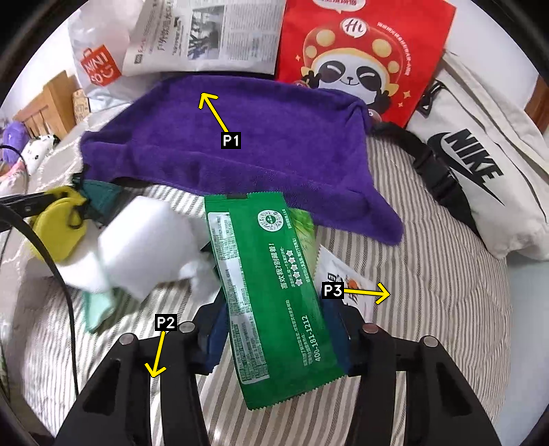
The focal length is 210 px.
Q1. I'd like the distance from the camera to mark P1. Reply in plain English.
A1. 0.270 meters, roughly.

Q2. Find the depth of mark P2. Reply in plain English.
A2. Close to 0.104 meters.

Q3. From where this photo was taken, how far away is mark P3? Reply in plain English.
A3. About 0.156 meters from the camera.

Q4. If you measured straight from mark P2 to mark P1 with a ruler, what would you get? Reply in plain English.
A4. Approximately 0.365 meters.

